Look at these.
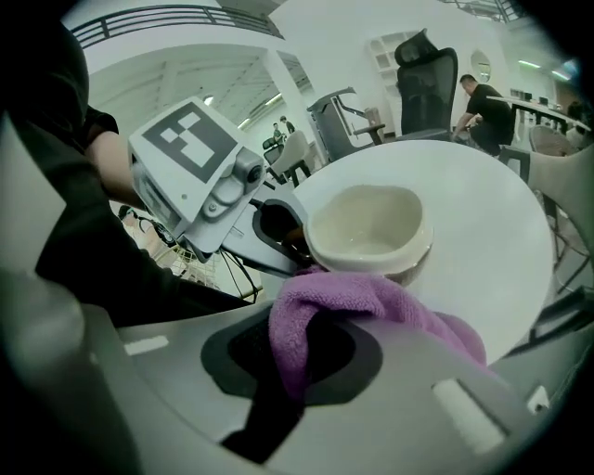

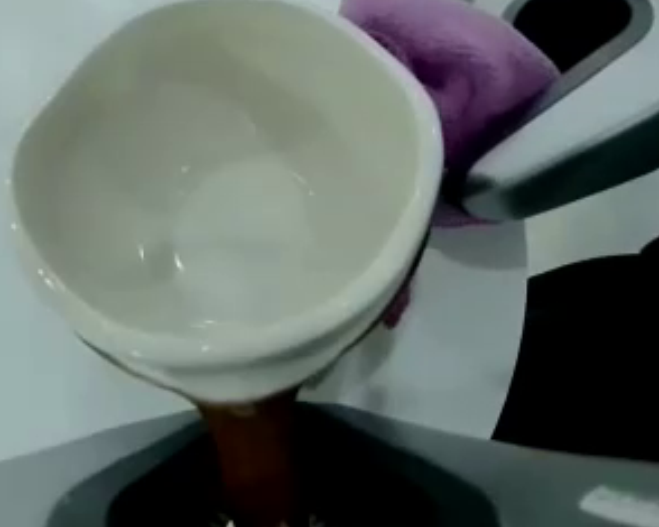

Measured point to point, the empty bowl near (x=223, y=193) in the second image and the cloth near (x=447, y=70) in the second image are 3.2 inches apart.
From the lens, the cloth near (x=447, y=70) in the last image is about 3.4 inches away.
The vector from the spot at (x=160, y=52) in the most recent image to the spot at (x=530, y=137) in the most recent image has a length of 4.7 inches.
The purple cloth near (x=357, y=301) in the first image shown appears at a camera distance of 2.9 inches.
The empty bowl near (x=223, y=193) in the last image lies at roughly 4.4 inches from the camera.
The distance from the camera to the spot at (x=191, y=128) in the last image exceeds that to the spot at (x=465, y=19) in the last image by 0.9 inches.
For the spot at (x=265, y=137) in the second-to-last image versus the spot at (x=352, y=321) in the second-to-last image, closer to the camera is the spot at (x=352, y=321) in the second-to-last image.
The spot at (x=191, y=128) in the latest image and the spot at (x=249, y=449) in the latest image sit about 4.1 inches from each other.
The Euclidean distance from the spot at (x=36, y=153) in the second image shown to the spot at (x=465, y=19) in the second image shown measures 5.3 inches.
